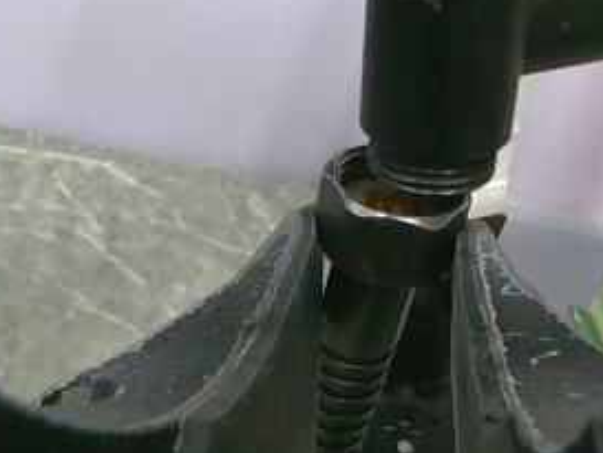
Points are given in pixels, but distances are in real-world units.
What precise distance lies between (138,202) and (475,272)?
2.124 feet

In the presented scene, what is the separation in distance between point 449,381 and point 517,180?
12.83 inches

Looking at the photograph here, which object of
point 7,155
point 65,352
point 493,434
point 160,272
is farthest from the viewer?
point 7,155

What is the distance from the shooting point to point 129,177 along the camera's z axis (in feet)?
2.533

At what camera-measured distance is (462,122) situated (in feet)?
0.392

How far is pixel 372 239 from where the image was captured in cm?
13.4

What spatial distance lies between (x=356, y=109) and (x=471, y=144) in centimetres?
69.9

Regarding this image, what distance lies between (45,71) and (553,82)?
0.473 m

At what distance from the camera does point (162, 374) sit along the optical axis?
0.276 ft

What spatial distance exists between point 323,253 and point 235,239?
582mm

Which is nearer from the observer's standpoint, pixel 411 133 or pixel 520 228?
pixel 411 133

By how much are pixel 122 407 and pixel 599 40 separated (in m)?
0.093

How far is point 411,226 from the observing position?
0.132 metres

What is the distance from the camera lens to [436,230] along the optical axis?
13.3 centimetres

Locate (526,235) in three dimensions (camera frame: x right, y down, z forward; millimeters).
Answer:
(211, 9, 793)

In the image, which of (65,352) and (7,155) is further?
(7,155)

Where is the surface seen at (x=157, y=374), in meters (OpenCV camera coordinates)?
(-0.013, 0.013, 0.084)

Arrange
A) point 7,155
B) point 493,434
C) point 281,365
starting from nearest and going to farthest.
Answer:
point 493,434 → point 281,365 → point 7,155

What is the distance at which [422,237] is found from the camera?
5.25 inches

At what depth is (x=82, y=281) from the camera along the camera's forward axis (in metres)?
0.642

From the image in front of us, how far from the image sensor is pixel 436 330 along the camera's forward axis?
21.86 inches

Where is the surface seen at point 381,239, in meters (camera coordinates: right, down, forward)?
(0.013, 0.002, 0.134)
